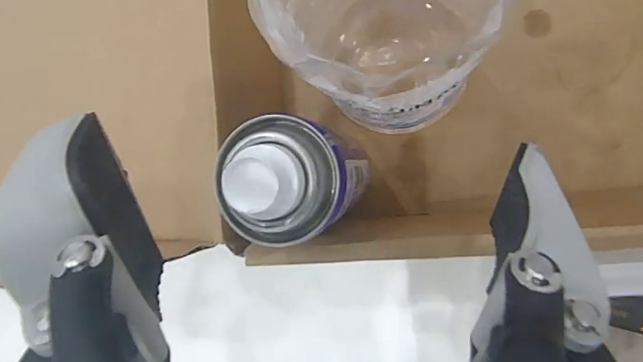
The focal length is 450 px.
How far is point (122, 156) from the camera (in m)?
0.204
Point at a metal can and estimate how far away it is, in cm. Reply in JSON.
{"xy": [288, 175], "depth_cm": 12.9}
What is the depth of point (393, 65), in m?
0.103
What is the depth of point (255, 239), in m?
0.144
